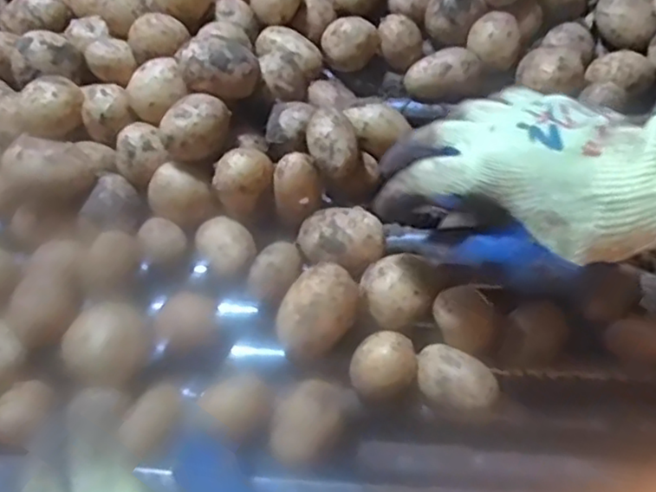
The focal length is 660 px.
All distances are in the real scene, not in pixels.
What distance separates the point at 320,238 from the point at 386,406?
0.382ft

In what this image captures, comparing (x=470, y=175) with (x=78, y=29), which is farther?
(x=78, y=29)

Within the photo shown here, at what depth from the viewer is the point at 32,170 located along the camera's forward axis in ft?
1.401

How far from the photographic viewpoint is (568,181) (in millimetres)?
308

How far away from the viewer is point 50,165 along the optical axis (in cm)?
43.2

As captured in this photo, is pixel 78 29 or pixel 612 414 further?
pixel 78 29

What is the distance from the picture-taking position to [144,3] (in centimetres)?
51.0

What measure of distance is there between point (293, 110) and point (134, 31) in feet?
0.459

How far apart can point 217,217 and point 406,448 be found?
0.198 meters

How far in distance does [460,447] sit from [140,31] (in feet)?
1.222

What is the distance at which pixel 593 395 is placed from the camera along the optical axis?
1.373 ft

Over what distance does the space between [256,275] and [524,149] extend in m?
0.196

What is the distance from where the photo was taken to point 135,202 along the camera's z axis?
469mm

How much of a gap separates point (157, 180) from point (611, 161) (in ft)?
0.943

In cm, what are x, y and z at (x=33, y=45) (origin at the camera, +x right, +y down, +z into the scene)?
(-23.1, -15.7, 50.0)

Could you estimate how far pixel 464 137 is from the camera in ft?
1.153

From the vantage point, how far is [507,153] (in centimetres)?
32.2

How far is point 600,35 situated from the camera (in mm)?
544

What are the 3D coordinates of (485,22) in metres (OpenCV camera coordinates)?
(0.122, -0.174, 0.519)

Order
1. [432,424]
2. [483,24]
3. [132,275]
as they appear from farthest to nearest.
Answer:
[483,24], [132,275], [432,424]

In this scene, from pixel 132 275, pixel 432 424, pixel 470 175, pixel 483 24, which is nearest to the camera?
pixel 470 175

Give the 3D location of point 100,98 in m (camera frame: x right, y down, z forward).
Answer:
(-0.166, -0.107, 0.468)

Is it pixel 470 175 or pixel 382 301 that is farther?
pixel 382 301
